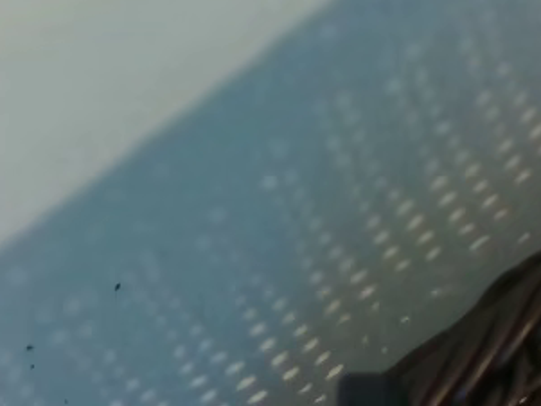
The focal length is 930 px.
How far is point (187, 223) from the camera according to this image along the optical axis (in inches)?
10.38

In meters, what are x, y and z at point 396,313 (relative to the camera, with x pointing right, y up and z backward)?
(0.037, -0.032, -0.280)

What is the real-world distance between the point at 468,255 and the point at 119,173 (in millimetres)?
107

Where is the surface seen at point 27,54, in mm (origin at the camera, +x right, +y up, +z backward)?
(-66, 40, -249)

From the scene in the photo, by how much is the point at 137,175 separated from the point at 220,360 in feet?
0.190

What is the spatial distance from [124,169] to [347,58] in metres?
0.072

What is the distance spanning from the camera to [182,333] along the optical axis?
266 mm

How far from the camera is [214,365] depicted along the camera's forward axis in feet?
0.882

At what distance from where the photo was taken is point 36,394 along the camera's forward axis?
25.8 centimetres

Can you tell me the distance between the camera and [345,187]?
27.3cm

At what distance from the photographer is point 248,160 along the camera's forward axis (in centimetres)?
26.6

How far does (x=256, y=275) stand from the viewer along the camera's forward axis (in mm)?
270

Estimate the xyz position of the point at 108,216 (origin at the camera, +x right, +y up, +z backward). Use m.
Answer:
(-0.045, -0.004, -0.258)

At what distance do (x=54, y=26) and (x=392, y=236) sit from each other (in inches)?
4.51

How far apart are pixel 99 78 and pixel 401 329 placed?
0.377 feet

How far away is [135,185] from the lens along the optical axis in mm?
259

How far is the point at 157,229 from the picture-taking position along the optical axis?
0.262 meters

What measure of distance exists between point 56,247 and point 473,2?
0.141 m
